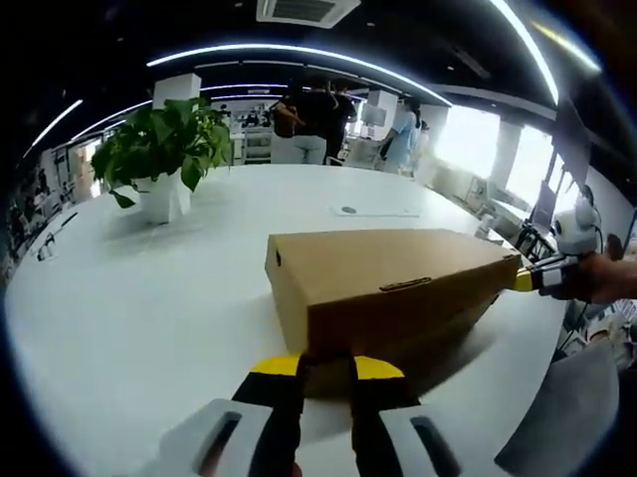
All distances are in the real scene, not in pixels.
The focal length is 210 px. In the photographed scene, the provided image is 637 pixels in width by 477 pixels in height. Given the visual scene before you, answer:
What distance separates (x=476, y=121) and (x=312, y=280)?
518.8 cm

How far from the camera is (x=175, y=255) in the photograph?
1.000ft

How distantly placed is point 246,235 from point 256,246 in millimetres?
49

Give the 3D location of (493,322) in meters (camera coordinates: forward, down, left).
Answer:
(0.274, 0.114, -0.293)

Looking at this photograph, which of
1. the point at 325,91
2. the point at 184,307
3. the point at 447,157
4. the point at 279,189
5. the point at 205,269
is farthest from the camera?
the point at 447,157

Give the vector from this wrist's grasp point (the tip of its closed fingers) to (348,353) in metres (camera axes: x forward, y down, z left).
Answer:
(-0.015, 0.003, -0.014)

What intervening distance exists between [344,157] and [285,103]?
3.067 ft

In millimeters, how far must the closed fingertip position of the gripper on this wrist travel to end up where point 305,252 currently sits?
64

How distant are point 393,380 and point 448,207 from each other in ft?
3.004

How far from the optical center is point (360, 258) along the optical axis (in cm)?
14.6

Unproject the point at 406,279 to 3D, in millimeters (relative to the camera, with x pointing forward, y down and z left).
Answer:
(119, 13, -47)

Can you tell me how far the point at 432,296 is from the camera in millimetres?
123

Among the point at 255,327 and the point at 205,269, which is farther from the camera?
the point at 205,269

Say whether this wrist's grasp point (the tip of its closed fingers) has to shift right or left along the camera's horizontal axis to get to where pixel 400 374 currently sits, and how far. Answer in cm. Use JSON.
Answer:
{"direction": "right", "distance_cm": 3.6}

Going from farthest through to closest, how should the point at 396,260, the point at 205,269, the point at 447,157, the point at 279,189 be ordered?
1. the point at 447,157
2. the point at 279,189
3. the point at 205,269
4. the point at 396,260

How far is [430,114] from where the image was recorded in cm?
376.4

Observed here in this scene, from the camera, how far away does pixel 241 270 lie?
0.304 metres

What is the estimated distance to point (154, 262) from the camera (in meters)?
0.278

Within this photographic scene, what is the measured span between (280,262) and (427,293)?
0.109 metres

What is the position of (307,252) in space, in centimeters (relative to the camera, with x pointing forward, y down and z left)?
(15.4, -0.4, 1.5)

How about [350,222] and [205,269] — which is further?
[350,222]

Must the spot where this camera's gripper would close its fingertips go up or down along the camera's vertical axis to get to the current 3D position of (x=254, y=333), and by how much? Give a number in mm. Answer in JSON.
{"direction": "down", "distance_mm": 37}

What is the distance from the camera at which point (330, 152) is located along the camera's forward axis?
2198 millimetres

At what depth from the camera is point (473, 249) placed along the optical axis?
19.2 cm

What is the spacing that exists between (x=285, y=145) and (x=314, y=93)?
68.6 cm

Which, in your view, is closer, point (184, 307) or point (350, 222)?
point (184, 307)

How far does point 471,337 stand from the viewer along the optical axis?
0.813 feet
